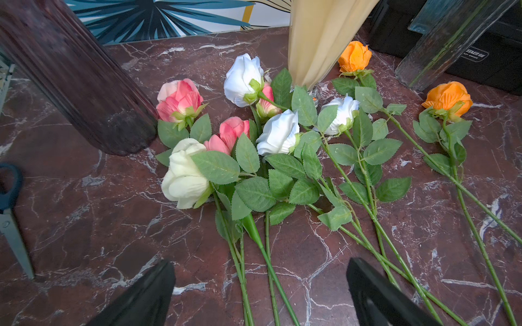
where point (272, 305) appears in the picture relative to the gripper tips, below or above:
below
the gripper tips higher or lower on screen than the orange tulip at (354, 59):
lower
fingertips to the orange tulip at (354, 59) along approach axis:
37 cm
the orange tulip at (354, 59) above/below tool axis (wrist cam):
10 cm up
